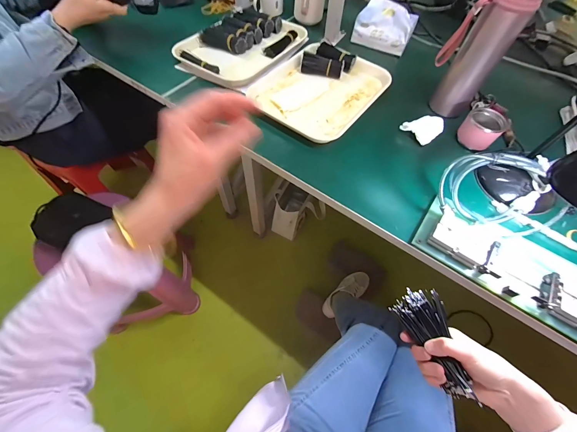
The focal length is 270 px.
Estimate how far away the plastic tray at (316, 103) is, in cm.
60.0
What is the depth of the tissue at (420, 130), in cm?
55.2
